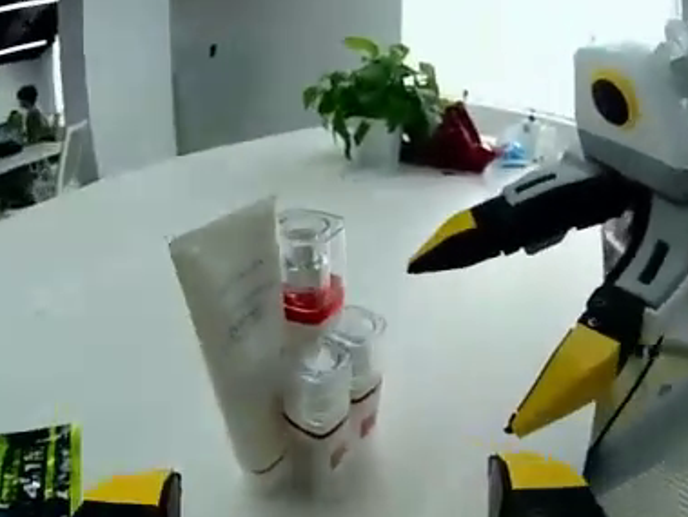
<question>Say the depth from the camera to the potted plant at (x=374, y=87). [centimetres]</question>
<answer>That's 89.7 cm.</answer>
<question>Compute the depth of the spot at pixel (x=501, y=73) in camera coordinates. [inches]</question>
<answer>Maybe 80.3 in.</answer>
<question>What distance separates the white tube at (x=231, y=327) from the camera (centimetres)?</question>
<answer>Looks like 15.3 cm.</answer>
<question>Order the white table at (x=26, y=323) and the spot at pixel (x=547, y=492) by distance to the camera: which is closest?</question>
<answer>Pretty sure it's the spot at pixel (x=547, y=492).</answer>
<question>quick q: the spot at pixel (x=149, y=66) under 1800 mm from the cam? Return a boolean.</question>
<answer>False</answer>
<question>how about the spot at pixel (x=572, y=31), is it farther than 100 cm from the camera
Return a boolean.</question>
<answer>True</answer>
